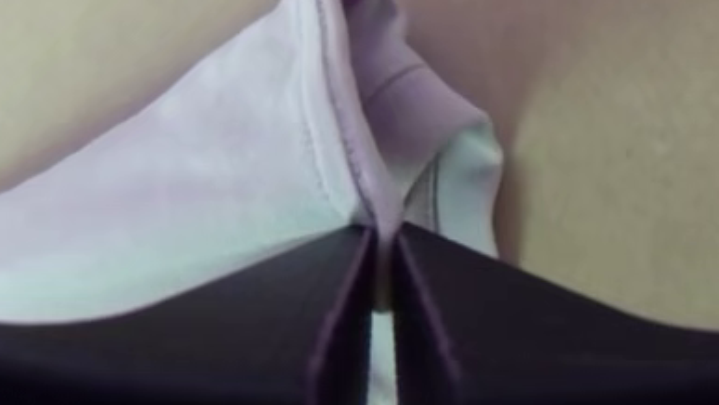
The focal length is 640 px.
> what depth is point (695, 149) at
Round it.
5 inches
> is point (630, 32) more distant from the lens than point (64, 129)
Nope
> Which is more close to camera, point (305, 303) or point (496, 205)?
Point (305, 303)
